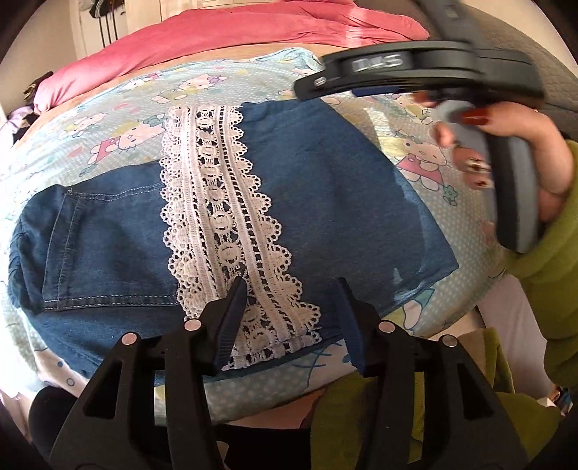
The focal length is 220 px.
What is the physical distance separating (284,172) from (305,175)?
0.62 inches

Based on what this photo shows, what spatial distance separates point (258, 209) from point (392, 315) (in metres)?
0.112

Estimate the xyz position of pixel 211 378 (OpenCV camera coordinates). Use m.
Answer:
(-0.043, 0.083, 0.099)

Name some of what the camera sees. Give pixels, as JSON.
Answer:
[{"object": "green sleeve", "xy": [542, 246]}, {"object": "white lace band", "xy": [220, 202]}]

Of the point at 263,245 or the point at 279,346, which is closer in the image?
the point at 279,346

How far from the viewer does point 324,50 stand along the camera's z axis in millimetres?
532

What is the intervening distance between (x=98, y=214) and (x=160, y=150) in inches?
3.95

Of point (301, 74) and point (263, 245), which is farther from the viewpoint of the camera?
point (301, 74)

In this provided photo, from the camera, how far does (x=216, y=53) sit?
1.437 feet

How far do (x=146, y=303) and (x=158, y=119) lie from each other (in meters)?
0.248

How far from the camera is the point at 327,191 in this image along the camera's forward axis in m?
0.158

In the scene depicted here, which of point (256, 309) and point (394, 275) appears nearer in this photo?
point (256, 309)

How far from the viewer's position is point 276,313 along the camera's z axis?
0.356 ft

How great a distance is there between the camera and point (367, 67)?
3.32 inches

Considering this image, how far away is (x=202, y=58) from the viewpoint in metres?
0.407

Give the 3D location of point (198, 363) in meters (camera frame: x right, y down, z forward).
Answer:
(-0.030, 0.045, 0.061)

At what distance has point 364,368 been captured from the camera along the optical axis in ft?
0.198

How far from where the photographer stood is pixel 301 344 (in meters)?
0.103
